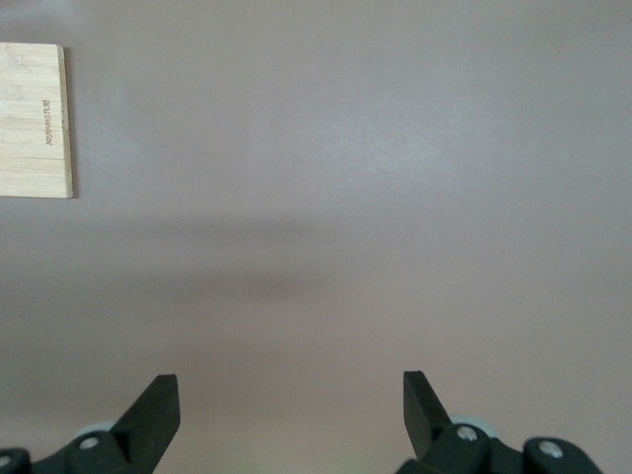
Operator: depth from camera for pixel (101, 273)
A: 155 centimetres
B: 101 centimetres
C: 65 centimetres
Robot: C: 65 centimetres
Operator: Could you tell me how far apart pixel (614, 375) and pixel (588, 389) really are?
A: 8 centimetres
B: 3 centimetres
C: 2 centimetres
D: 5 centimetres
Robot: D: 5 centimetres
Operator: Now find how far pixel (286, 105) is from pixel (317, 443).
A: 136 centimetres
B: 90 centimetres
C: 59 centimetres
D: 206 centimetres
Robot: C: 59 centimetres
Operator: Along the viewing direction, how far away is pixel (588, 389)?
A: 132 centimetres
B: 66 centimetres
Robot: B: 66 centimetres
Operator: Tell me the distance between pixel (277, 112) and pixel (101, 273).
A: 16 centimetres
B: 41 centimetres
C: 25 centimetres
Robot: B: 41 centimetres
Operator: Say whether pixel (194, 249) is located less than 100 centimetres from the camera that shot this.
A: No
B: Yes
Robot: B: Yes
Operator: Work out how far pixel (277, 112) is from the camera's viewpoint.
A: 60 centimetres
B: 122 centimetres
Robot: A: 60 centimetres
Operator: Distance of pixel (317, 443) from the lens?
A: 116 centimetres
B: 25 centimetres
C: 69 centimetres
D: 41 centimetres
Robot: C: 69 centimetres
